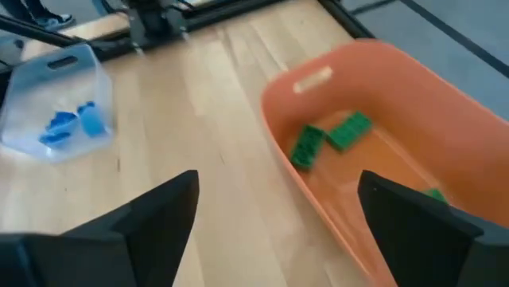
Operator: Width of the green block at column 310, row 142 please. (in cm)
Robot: 3.3 cm
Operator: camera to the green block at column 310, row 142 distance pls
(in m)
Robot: 0.366 m
